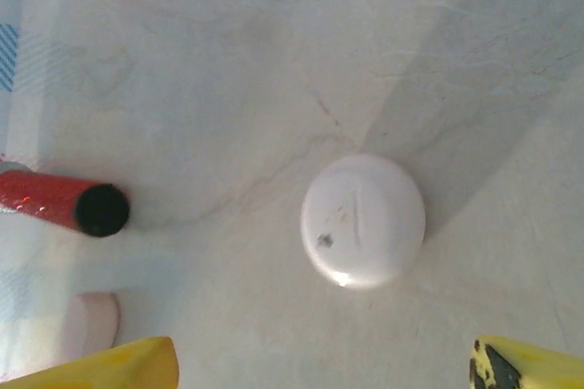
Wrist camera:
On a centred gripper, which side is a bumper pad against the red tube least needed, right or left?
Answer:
Right
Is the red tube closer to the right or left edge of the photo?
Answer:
Left
